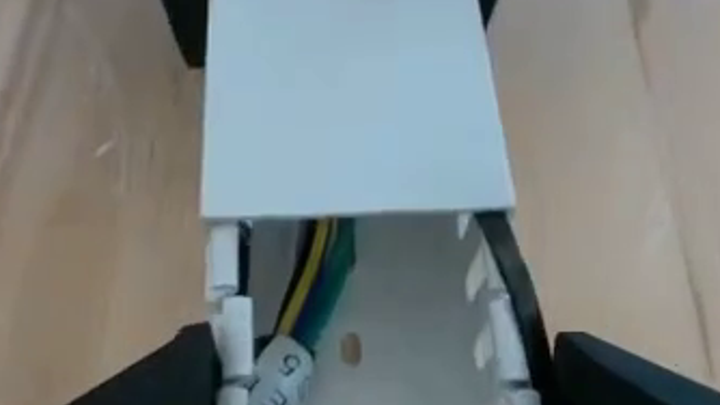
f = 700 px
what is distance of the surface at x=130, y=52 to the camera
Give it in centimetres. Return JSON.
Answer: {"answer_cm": 17.7}
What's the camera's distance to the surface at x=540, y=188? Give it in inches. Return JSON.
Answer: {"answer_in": 6.6}
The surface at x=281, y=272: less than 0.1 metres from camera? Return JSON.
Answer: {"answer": false}
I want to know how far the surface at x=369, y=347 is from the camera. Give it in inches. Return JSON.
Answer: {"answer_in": 4.9}
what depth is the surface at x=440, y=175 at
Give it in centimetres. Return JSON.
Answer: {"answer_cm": 11.1}
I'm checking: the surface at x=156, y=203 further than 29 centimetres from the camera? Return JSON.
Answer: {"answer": false}
